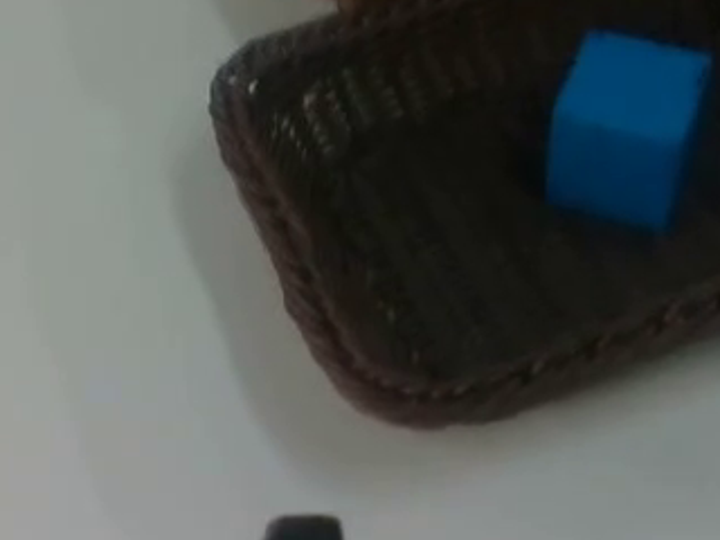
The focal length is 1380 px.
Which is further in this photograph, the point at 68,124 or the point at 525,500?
the point at 68,124

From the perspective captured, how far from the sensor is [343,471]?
498mm

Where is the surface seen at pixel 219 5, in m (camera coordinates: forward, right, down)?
(0.656, -0.067, -0.126)

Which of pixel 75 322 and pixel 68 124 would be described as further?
pixel 68 124

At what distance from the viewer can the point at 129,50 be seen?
64.1 cm

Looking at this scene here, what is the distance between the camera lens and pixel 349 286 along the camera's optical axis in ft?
1.67

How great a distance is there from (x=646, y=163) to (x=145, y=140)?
0.22 meters

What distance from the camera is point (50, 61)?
0.64 meters

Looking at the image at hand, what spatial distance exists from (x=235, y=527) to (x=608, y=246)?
0.585 ft

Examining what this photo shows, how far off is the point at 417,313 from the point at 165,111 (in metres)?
0.17

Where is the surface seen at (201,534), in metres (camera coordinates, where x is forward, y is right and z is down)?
(0.487, -0.055, 0.092)

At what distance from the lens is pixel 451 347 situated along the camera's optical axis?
1.673 feet

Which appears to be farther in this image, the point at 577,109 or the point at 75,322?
the point at 75,322

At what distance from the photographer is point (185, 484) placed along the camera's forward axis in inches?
19.68

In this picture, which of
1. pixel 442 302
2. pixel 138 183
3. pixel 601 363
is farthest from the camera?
pixel 138 183

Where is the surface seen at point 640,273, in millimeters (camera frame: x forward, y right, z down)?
(526, 107, 1)

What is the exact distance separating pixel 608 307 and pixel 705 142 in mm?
94

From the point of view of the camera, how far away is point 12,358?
54.0 centimetres

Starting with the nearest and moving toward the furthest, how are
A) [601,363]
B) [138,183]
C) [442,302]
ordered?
[601,363] → [442,302] → [138,183]

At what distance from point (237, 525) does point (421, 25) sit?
0.21 m

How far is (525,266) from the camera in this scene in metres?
0.53

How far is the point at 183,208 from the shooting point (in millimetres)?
580

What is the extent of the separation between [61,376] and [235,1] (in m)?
0.22
